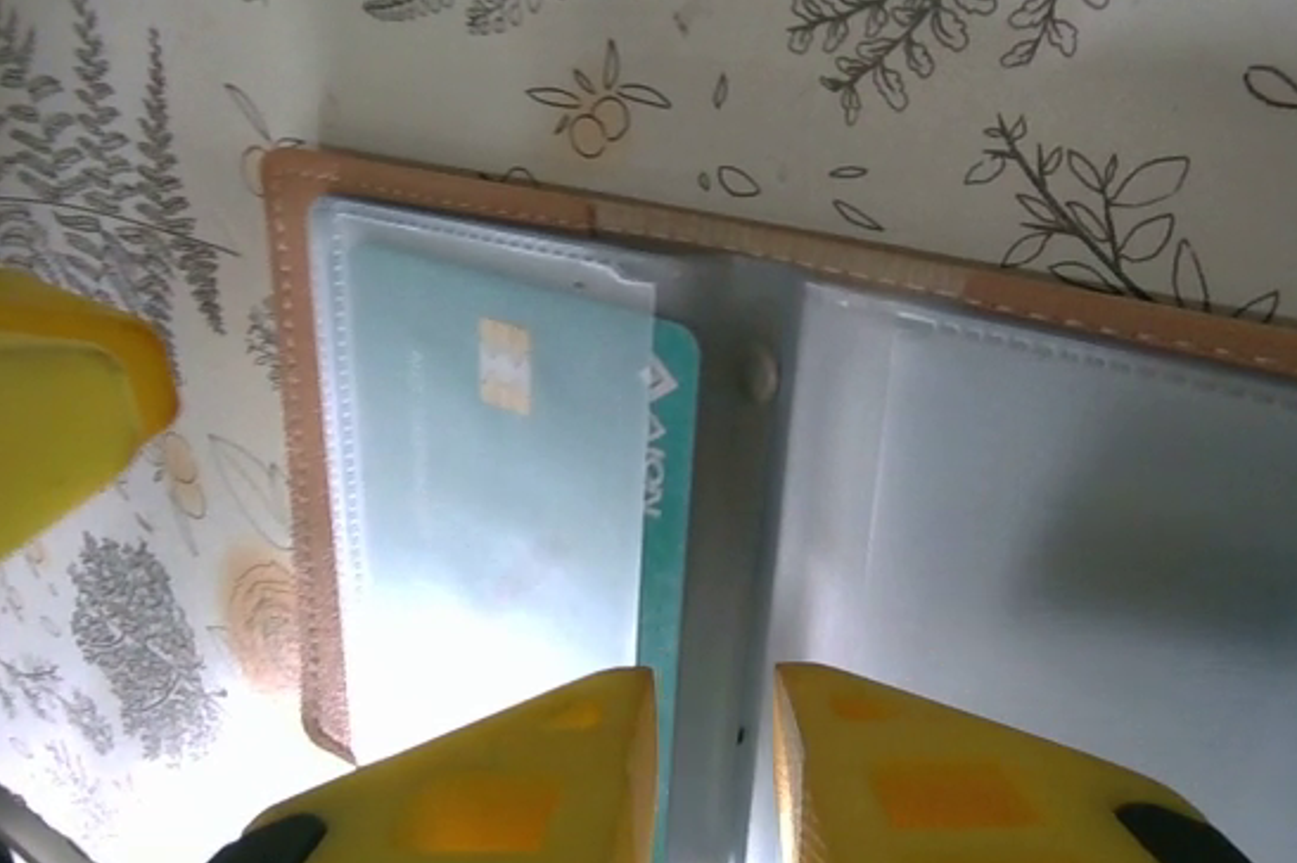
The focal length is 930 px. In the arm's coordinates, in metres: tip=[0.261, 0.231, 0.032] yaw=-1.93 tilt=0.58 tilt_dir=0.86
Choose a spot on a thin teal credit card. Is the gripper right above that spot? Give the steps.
Thin teal credit card: pixel (674, 363)
Where the gripper would land: (798, 624)
Gap right in the picture ≈ -0.011 m
Gap up in the picture ≈ 0.032 m
Picture right, in the arm's axes = (cos(yaw), sin(yaw)) = (cos(-1.93), sin(-1.93)) = (-0.352, -0.936)
Picture up, in the arm's axes = (-sin(yaw), cos(yaw)) = (0.936, -0.352)
Move = gap right · picture right + gap up · picture up = -0.011 · (-0.352, -0.936) + 0.032 · (0.936, -0.352) = (0.034, -0.001) m
New position = tip + move = (0.261, 0.231) + (0.034, -0.001) = (0.295, 0.230) m
Length of the move = √(0.034² + (-0.001)²) = 0.034 m
Lined up (within 0.02 m)? 0.034 ≥ 0.02, so no
